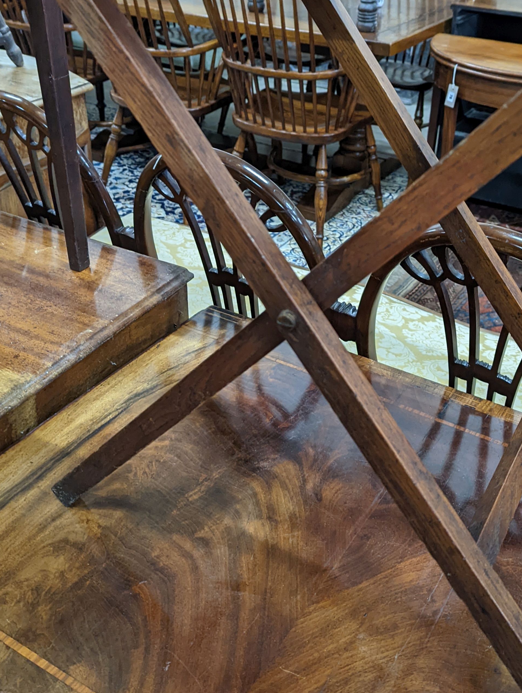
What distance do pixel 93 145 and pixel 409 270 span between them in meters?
2.73

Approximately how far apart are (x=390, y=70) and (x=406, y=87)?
0.22m

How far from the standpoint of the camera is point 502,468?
2.42 ft

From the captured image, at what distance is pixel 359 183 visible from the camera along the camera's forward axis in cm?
298

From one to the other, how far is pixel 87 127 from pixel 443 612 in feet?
5.68

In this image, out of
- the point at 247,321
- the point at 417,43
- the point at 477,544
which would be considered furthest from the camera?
the point at 417,43

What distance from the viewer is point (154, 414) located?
80 cm

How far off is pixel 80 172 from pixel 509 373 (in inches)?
49.1

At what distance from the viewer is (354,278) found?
643mm

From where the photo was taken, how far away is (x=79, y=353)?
103cm

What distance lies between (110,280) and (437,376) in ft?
3.27

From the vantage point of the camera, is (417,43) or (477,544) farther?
(417,43)

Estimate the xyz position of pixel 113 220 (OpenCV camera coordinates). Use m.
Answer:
(-0.24, -0.21, 1.26)

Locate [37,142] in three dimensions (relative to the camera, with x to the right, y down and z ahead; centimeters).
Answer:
(-41, -37, 138)

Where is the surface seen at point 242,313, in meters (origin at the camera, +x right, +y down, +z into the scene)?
(-0.03, -0.05, 1.21)

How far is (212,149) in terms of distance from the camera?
2.19ft

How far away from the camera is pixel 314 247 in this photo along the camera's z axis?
1.02 m

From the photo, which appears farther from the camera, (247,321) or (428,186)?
(247,321)

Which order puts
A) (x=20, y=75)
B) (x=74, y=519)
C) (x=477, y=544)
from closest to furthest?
(x=477, y=544) < (x=74, y=519) < (x=20, y=75)

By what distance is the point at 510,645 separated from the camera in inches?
24.8

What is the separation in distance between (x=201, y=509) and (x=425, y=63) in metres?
2.83

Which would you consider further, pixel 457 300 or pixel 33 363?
pixel 457 300

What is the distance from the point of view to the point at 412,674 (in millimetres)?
708
